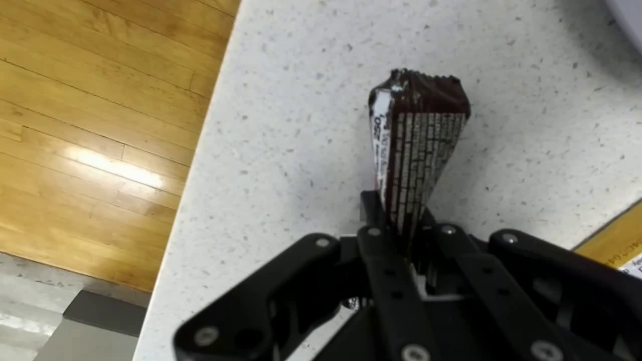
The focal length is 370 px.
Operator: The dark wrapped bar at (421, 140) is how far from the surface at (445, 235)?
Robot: Straight line: 3 cm.
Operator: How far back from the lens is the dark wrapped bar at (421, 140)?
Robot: The dark wrapped bar at (421, 140) sits about 12 cm away.
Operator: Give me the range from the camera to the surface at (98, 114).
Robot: I'd say 112 cm.
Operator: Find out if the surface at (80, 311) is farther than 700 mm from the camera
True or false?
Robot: True.
